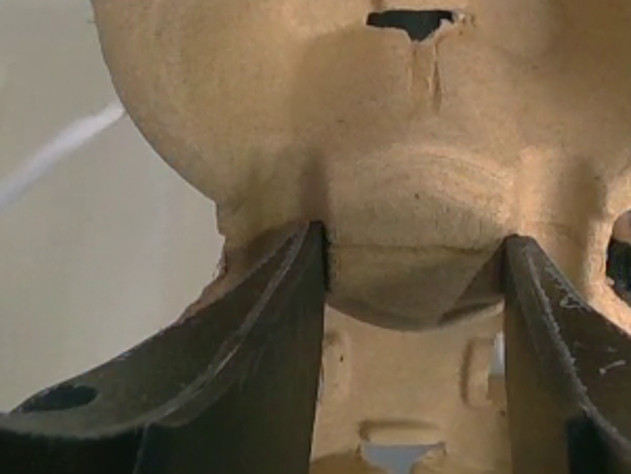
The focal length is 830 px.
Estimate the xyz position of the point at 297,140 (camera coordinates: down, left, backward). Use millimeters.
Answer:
(-18, 3, -150)

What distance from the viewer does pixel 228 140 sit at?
145 mm

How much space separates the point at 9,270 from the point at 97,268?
5.2 centimetres

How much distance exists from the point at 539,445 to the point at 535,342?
0.013 m

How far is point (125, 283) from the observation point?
21.24 inches

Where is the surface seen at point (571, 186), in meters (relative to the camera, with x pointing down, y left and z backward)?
(-0.009, -0.046, -0.143)

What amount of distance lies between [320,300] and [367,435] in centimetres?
5.7

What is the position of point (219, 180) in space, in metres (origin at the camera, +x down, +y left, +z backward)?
(-0.010, 0.016, -0.146)

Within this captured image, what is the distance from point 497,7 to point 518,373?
0.081 meters

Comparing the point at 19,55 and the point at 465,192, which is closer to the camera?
the point at 465,192

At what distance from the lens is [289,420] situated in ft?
0.362

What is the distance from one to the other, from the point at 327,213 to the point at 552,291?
0.049 m

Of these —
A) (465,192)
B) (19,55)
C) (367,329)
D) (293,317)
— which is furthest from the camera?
(19,55)

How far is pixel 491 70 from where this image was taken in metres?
0.154

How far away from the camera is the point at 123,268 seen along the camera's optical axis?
53.9 cm

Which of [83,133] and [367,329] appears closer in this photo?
[367,329]

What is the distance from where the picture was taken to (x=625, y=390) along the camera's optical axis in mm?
77

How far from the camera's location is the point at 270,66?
0.154m

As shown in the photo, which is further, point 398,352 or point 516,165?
point 398,352

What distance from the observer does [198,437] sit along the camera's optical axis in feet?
0.241

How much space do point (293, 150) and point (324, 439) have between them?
64 millimetres

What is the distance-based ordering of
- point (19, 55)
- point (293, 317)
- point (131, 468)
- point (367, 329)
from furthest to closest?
point (19, 55), point (367, 329), point (293, 317), point (131, 468)

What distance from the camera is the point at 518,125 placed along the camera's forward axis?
5.76 inches
